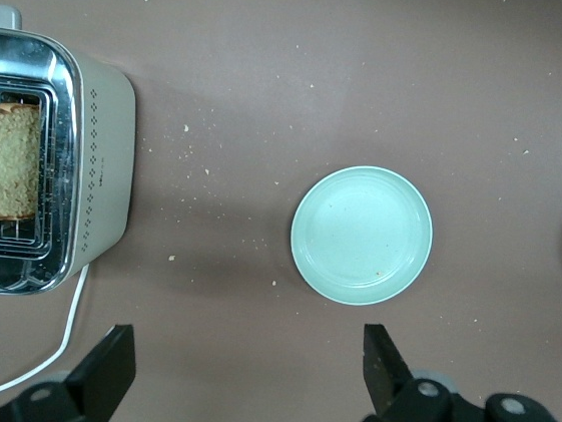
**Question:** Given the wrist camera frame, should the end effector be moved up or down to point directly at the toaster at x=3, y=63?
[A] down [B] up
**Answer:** B

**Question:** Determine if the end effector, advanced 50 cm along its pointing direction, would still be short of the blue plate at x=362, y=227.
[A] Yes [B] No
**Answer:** B

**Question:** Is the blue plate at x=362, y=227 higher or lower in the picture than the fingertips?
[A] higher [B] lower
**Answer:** A

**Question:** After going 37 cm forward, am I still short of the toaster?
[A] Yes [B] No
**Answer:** B

